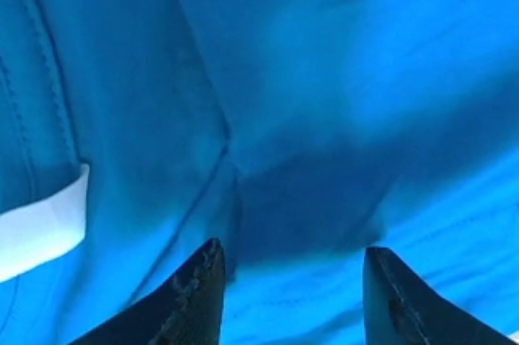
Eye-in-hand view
### Relative to the gripper, how far over to the left or right is the cloth at <489, 34>? No need to be exact.
0.04 metres right

### If the hand keeps moving straight where it points, how far until the fingertips are level with the cloth at <489, 34>? No need to be exact.
0.03 metres

### How far is the white tag at <34, 233> laterally from where the fingertips are? No need to be exact.
0.05 metres left

